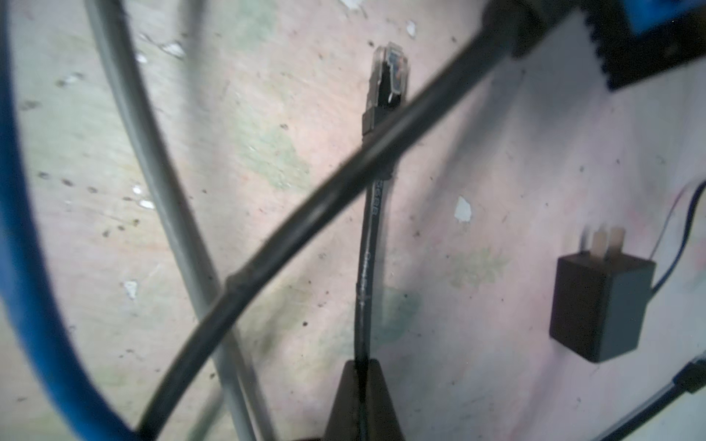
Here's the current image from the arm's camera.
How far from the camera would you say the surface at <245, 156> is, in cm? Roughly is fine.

Looks like 9cm.

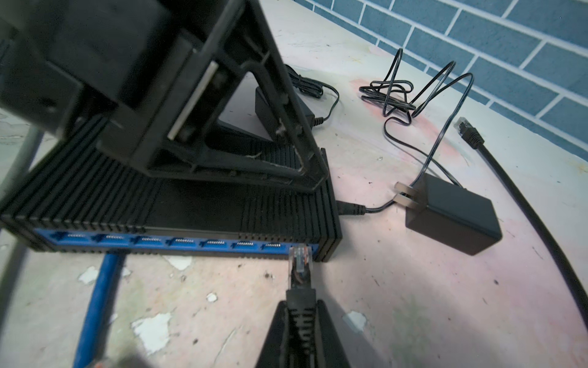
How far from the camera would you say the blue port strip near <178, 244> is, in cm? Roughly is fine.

Looks like 10cm.

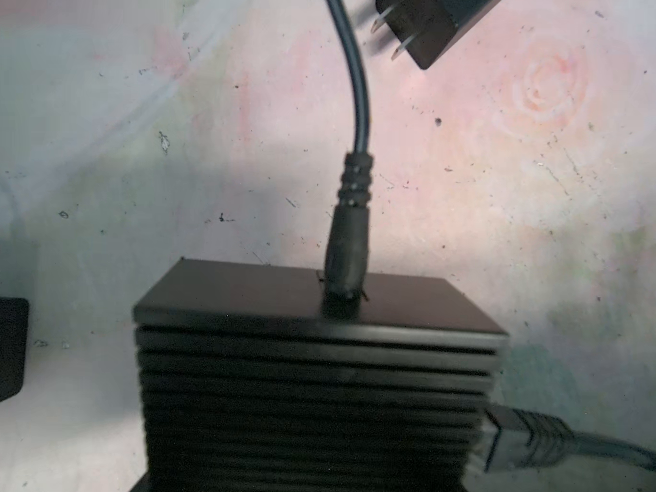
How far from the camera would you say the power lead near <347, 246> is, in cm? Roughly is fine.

Looks like 7cm.

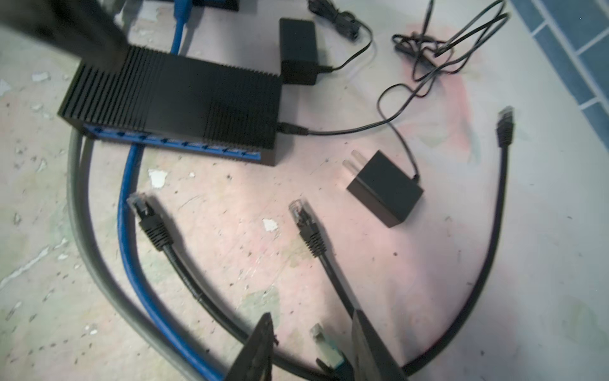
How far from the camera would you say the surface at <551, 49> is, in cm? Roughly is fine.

Looks like 31cm.

